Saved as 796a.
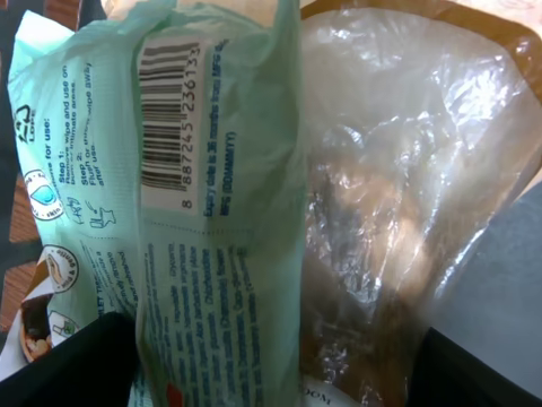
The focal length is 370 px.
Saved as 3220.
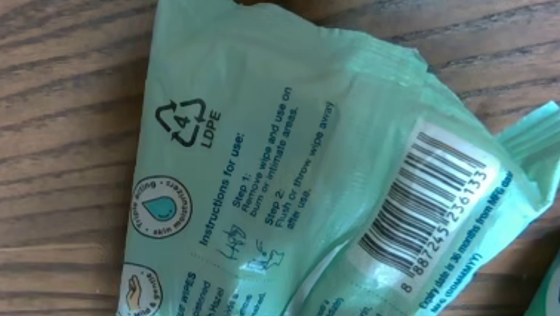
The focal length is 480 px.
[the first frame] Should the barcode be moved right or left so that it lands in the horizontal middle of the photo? right
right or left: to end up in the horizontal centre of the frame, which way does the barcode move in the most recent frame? left
